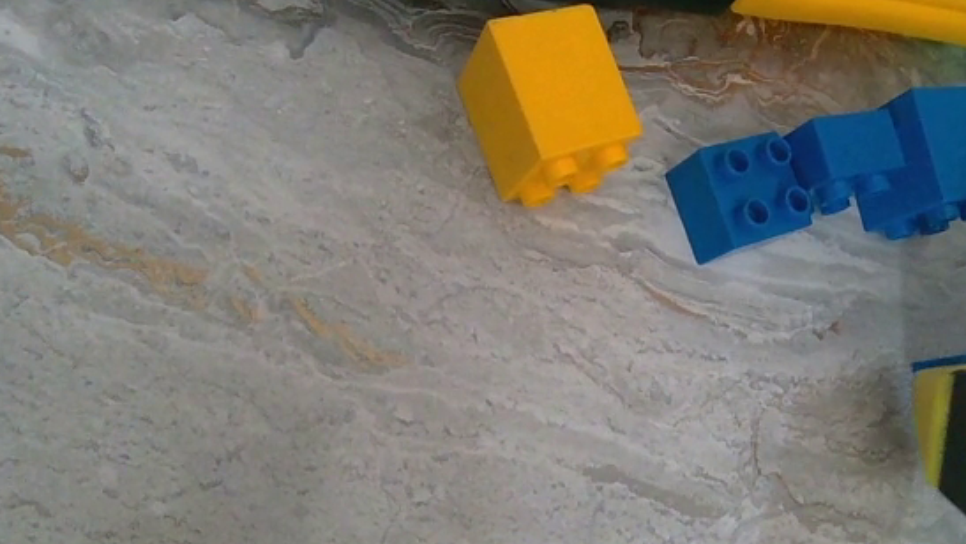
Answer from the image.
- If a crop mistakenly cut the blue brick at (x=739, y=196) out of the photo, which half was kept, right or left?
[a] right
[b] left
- [b]
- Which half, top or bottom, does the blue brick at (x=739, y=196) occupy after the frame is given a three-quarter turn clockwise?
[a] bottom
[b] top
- [b]
